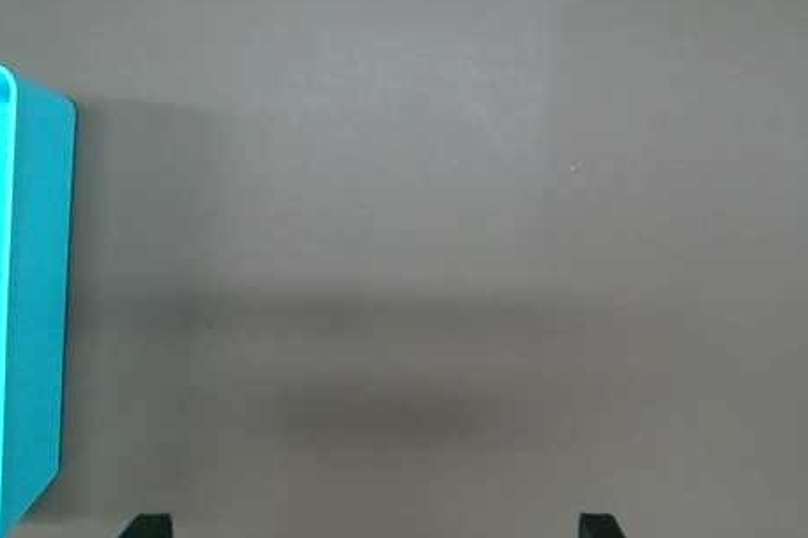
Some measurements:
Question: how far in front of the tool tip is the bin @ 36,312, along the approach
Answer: around 30.3 cm

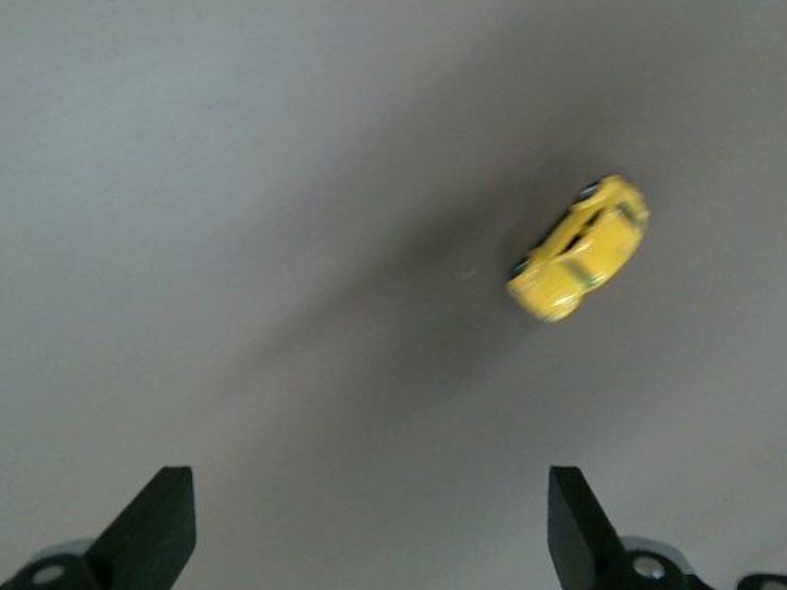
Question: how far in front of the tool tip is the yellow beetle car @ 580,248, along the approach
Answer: around 23.0 cm

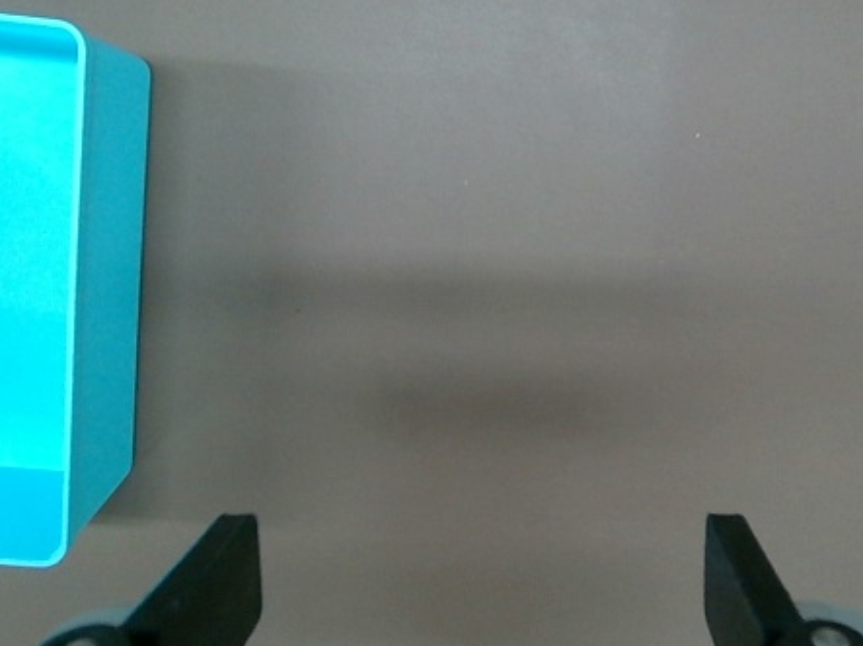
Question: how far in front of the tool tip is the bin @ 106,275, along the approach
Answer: around 29.9 cm

